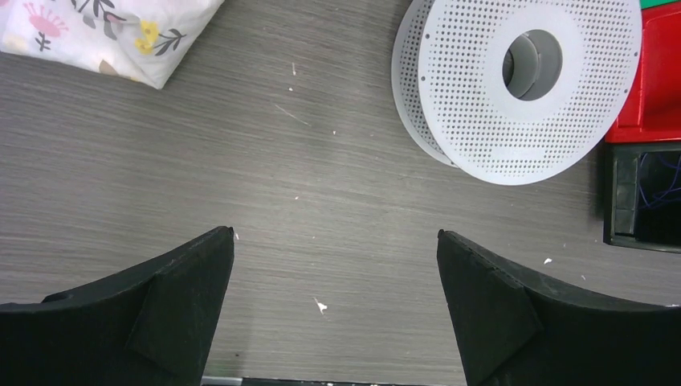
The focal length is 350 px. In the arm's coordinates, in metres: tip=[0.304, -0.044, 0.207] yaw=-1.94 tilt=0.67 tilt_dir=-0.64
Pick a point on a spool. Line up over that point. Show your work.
Spool: pixel (522, 88)
Going straight down, the gripper lands at: (296, 169)
Error right in the image ≈ 0.206 m
Error up in the image ≈ 0.074 m
Image right, in the arm's axes = (cos(yaw), sin(yaw)) = (cos(-1.94), sin(-1.94)) = (-0.361, -0.933)
Image up, in the arm's axes = (-sin(yaw), cos(yaw)) = (0.933, -0.361)
Move = error right × image right + error up × image up = 0.206 × (-0.361, -0.933) + 0.074 × (0.933, -0.361) = (-0.005, -0.219) m
Target = tip + move = (0.304, -0.044) + (-0.005, -0.219) = (0.299, -0.263) m
Distance to move = √((-0.005)² + (-0.219)²) = 0.219 m
Already lined up (within 0.02 m)? 0.219 ≥ 0.02, so no
